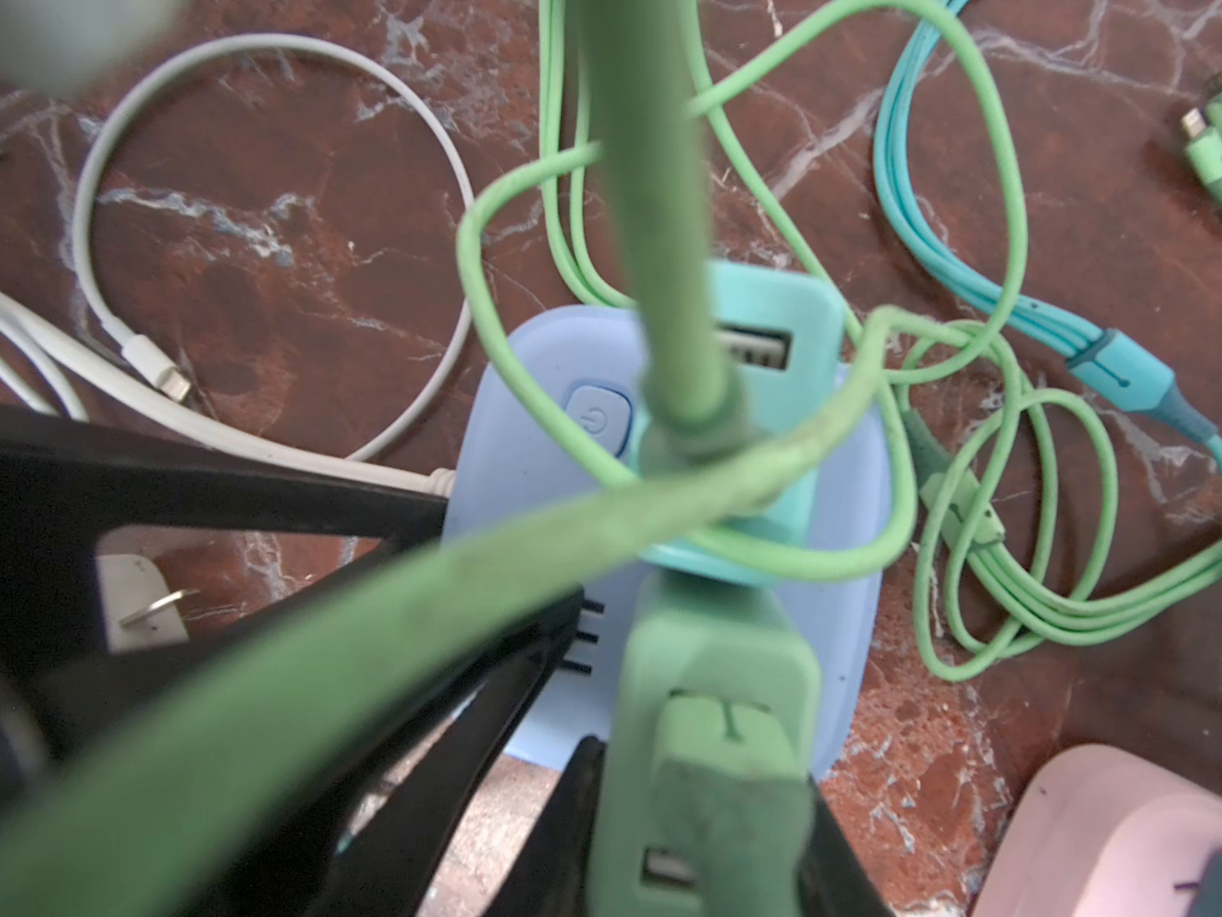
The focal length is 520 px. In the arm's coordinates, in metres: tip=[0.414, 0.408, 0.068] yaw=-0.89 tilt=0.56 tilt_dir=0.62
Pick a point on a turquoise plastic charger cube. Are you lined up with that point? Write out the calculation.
Turquoise plastic charger cube: at (761, 298)
Spot straight below the gripper: (672, 760)
Gap right in the image ≈ 0.011 m
Gap up in the image ≈ 0.068 m
Image right, in the arm's axes = (cos(yaw), sin(yaw)) = (cos(-0.89), sin(-0.89)) = (0.629, -0.777)
Image up, in the arm's axes = (-sin(yaw), cos(yaw)) = (0.777, 0.629)
Move = gap right * image right + gap up * image up = 0.011 * (0.629, -0.777) + 0.068 * (0.777, 0.629) = (0.060, 0.034) m
Target = tip + move = (0.414, 0.408) + (0.060, 0.034) = (0.474, 0.442) m
Length of the move = sqrt(0.060^2 + 0.034^2) = 0.069 m
Lined up (within 0.02 m)? 0.069 >= 0.02, so no
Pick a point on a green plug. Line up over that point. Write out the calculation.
Green plug: at (1206, 148)
Spot straight below the gripper: (672, 760)
Gap right in the image ≈ 0.166 m
Gap up in the image ≈ 0.145 m
Image right, in the arm's axes = (cos(yaw), sin(yaw)) = (cos(-0.89), sin(-0.89)) = (0.629, -0.777)
Image up, in the arm's axes = (-sin(yaw), cos(yaw)) = (0.777, 0.629)
Move = gap right * image right + gap up * image up = 0.166 * (0.629, -0.777) + 0.145 * (0.777, 0.629) = (0.217, -0.038) m
Target = tip + move = (0.414, 0.408) + (0.217, -0.038) = (0.631, 0.370) m
Length of the move = sqrt(0.217^2 + (-0.038)^2) = 0.220 m
Lined up already (within 0.02 m)? 0.220 >= 0.02, so no
